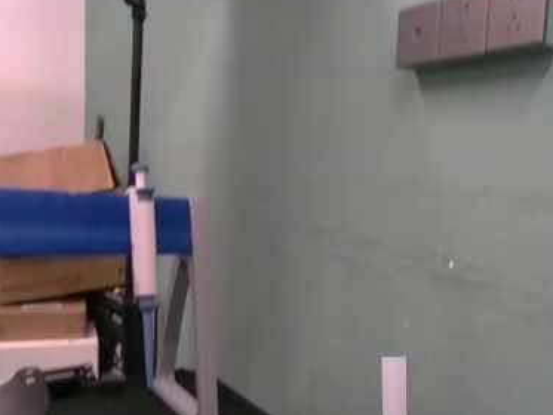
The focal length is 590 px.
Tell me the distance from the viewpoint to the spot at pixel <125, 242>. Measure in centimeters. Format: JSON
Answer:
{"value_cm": 68.3}
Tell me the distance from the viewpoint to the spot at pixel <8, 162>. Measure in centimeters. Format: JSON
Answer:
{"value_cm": 180.2}
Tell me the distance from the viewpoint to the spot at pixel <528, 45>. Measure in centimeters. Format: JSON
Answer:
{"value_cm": 70.0}
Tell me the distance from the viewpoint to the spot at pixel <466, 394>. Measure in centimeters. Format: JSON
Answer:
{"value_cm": 79.4}
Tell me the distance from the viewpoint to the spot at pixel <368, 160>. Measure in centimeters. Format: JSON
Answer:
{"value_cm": 100.5}
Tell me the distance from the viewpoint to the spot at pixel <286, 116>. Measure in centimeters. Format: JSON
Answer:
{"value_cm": 123.9}
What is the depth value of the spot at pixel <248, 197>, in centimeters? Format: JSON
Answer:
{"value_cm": 137.7}
